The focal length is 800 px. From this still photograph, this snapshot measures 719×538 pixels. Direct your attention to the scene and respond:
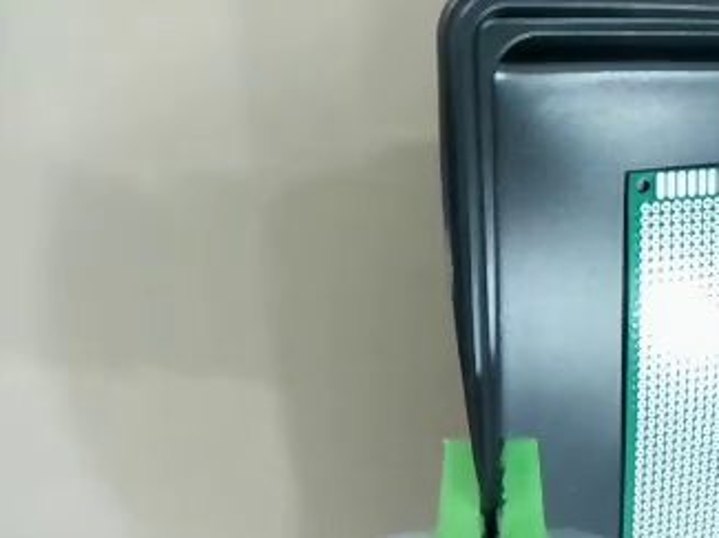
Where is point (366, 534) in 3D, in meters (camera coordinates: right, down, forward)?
(0.000, 0.070, 0.203)

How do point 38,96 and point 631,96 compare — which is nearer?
point 631,96

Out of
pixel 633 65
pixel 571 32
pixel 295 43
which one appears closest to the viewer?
pixel 571 32

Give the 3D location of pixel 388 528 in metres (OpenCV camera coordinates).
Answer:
(0.006, 0.068, 0.202)

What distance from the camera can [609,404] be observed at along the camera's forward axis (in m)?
0.159

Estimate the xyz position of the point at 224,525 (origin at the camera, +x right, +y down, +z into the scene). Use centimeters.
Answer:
(-3.8, 6.8, 20.7)

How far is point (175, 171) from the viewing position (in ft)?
0.595

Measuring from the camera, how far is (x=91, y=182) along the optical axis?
0.184 metres

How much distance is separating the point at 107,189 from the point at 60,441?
7.1 cm

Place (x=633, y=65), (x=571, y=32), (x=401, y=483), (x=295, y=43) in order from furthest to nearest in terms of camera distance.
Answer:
1. (x=401, y=483)
2. (x=295, y=43)
3. (x=633, y=65)
4. (x=571, y=32)

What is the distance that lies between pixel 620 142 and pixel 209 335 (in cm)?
10.6

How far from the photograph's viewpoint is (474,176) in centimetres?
11.6

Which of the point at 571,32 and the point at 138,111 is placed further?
the point at 138,111

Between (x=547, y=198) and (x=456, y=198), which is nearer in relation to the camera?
(x=456, y=198)

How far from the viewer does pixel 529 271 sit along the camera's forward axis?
0.487 ft

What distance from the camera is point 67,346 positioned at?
0.196m

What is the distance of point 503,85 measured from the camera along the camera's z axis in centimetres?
13.8

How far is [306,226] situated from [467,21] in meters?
0.082

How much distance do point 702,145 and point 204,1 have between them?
111 mm

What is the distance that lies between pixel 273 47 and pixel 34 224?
74 millimetres

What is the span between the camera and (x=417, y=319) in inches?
7.31

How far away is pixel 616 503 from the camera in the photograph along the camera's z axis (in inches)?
6.56

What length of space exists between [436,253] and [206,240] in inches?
2.11
